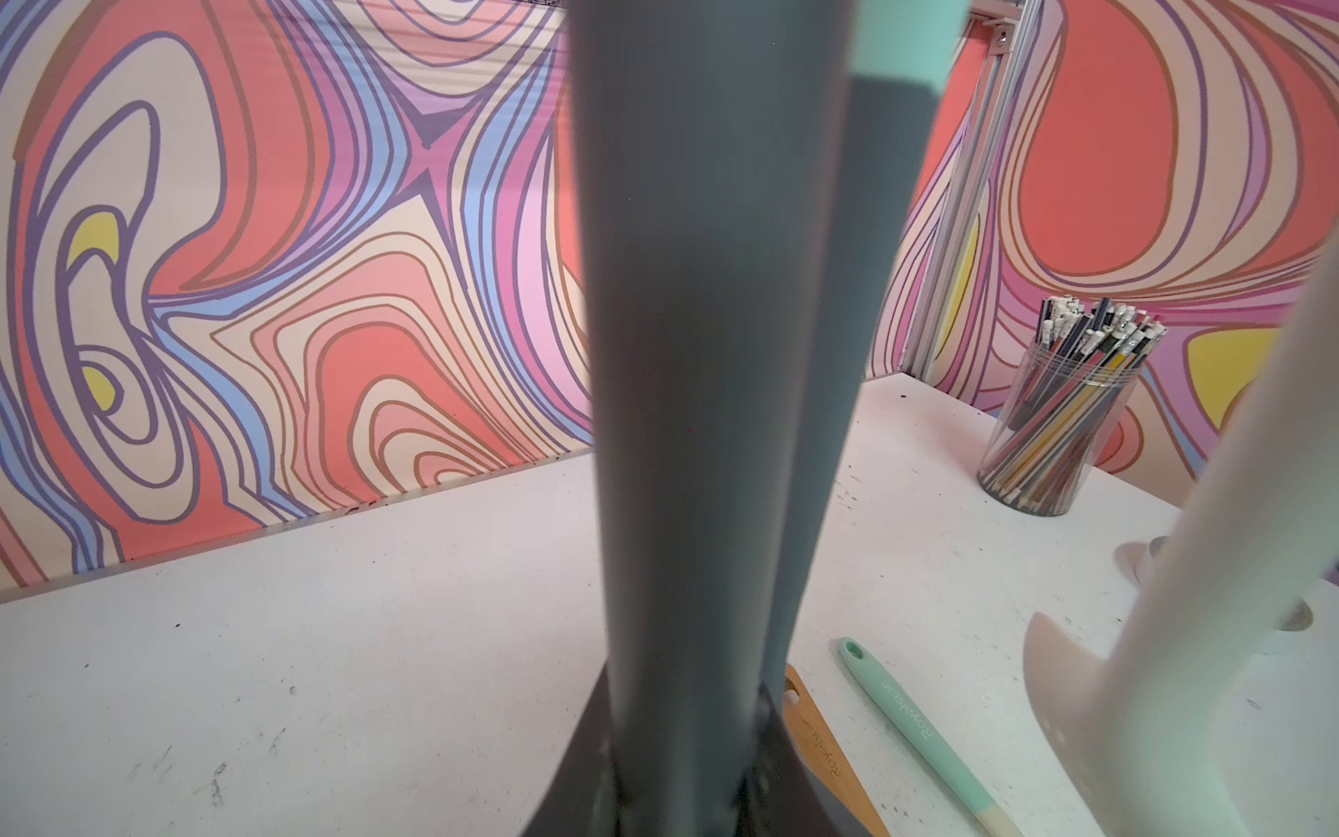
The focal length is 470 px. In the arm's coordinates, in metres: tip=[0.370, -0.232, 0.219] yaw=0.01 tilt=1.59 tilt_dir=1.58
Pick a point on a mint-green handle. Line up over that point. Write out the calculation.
Mint-green handle: at (872, 675)
Spot straight below the gripper: below the image
Offset right in the image ≈ 0.144 m
Offset up in the image ≈ 0.149 m
Image right, in the arm's axes = (cos(yaw), sin(yaw)) = (cos(0.01), sin(0.01)) = (1.000, 0.010)
Image up, in the arm's axes = (-sin(yaw), cos(yaw)) = (-0.010, 1.000)
Move = offset right × image right + offset up × image up = 0.144 × (1.000, 0.010) + 0.149 × (-0.010, 1.000) = (0.143, 0.150) m
Goal = tip + move = (0.370, -0.232) + (0.143, 0.150) = (0.513, -0.082) m
Distance to move = √(0.143² + 0.150²) = 0.207 m
Lined up before moving (within 0.02 m)? 0.207 ≥ 0.02, so no
